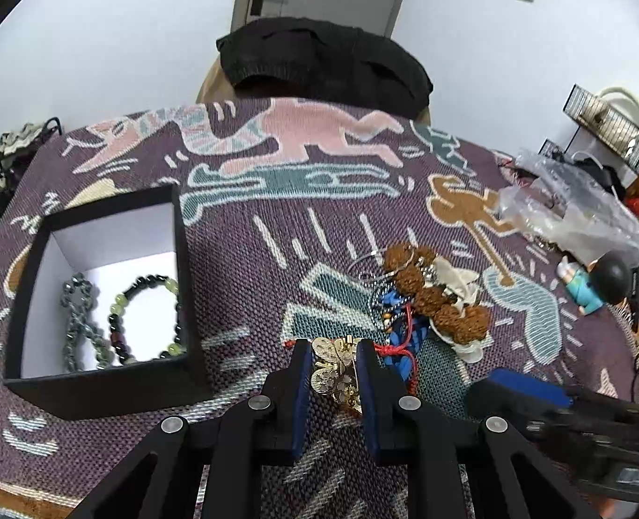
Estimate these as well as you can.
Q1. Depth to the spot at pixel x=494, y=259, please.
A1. Approximately 26.1 centimetres

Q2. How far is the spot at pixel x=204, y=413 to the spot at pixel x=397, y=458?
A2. Approximately 10.8 centimetres

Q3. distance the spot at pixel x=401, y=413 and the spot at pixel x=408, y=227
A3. Approximately 21.7 centimetres

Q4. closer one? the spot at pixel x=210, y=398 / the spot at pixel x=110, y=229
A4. The spot at pixel x=210, y=398

